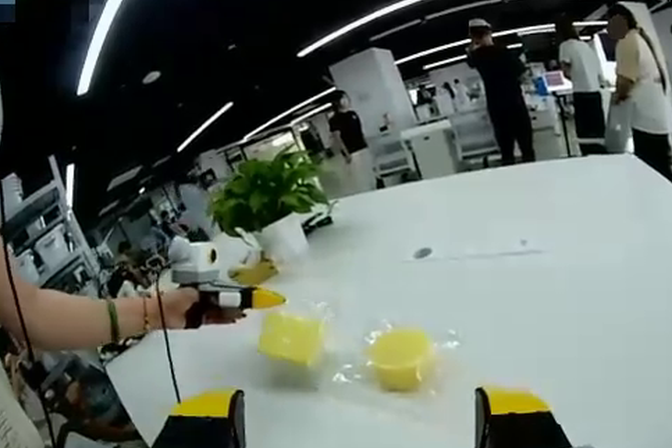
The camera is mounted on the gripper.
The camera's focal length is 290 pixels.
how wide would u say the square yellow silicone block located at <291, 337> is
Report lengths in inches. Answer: About 2.7 inches
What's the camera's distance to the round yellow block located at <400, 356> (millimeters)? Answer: About 331 millimeters
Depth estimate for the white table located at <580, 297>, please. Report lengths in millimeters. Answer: About 324 millimeters
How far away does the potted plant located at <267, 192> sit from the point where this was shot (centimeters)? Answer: About 76.9 centimeters
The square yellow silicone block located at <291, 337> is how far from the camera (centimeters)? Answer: About 40.7 centimeters
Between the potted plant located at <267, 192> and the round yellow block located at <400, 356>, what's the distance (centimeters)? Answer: About 61.3 centimeters
